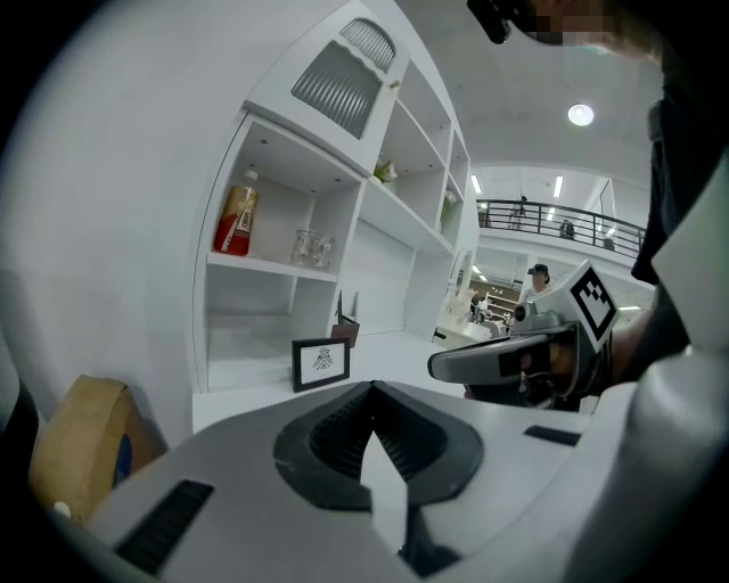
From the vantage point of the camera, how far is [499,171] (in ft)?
10.354

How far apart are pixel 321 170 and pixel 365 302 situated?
58.3 cm

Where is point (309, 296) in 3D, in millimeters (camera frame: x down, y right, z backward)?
(8, -165, -472)

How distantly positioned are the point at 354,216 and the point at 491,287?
17.748 ft

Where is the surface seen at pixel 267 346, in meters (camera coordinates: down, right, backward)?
(0.153, -0.290, -0.445)

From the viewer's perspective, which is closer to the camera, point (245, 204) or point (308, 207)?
point (245, 204)

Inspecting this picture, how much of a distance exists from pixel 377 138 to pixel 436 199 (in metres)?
0.412

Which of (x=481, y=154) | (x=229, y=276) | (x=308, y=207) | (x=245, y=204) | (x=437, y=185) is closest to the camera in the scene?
(x=245, y=204)

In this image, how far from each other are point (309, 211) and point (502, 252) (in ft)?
15.020

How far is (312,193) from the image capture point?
0.470 metres

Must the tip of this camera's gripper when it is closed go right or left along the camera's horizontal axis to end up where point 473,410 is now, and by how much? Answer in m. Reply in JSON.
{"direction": "right", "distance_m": 0.037}

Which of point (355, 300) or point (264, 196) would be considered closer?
point (264, 196)

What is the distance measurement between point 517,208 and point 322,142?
4.916m

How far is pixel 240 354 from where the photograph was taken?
1.207ft

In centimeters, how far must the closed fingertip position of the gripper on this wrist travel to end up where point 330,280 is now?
29.2

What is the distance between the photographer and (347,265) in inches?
27.96

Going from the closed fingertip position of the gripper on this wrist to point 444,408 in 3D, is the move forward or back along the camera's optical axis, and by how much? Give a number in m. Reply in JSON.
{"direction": "back", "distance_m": 0.044}

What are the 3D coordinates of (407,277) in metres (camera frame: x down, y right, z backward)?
(-0.100, 0.241, -1.024)

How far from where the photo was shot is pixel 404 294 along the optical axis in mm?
1039

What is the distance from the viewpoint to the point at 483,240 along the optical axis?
3553 mm

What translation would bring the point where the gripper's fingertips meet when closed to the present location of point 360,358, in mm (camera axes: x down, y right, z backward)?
(166, -32, -454)

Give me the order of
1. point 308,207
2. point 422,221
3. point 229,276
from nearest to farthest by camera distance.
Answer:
1. point 229,276
2. point 308,207
3. point 422,221

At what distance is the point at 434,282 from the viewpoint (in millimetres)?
940

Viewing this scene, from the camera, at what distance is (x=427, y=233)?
0.661 metres

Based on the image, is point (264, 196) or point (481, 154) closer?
point (264, 196)

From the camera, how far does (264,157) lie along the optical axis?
0.954ft

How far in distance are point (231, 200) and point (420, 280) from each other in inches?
37.28
